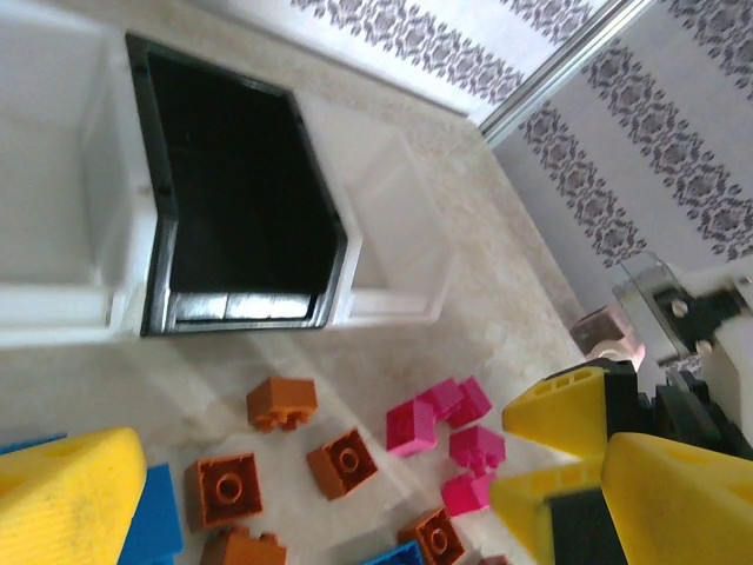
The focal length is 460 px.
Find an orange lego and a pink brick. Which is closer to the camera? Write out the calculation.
Orange lego: pixel (284, 403), depth ≈ 26.7 cm
Pink brick: pixel (412, 434), depth ≈ 32.0 cm
Depths: 26.7 < 32.0
Answer: orange lego
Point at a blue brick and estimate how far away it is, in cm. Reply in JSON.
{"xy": [155, 540], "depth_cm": 19.5}
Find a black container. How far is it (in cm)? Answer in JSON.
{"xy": [250, 241], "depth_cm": 35.3}
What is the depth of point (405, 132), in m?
0.630
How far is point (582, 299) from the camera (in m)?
0.765
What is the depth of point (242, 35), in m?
0.506
